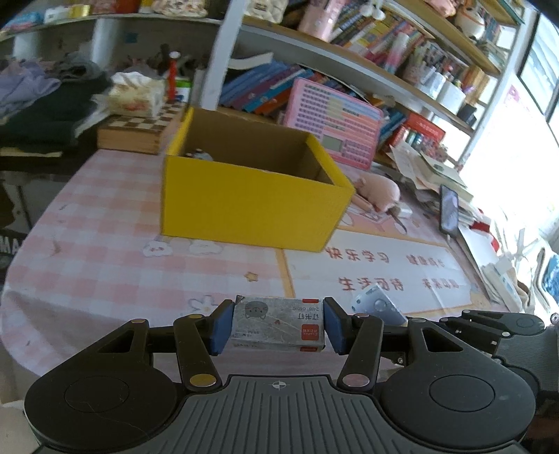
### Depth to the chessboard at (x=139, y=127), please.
approximately 43.4 cm

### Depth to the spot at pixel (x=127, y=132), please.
approximately 41.9 cm

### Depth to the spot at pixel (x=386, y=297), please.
approximately 20.5 cm

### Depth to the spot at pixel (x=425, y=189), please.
approximately 67.2 cm

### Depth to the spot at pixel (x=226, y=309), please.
approximately 12.1 cm

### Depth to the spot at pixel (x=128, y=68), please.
approximately 52.1 cm

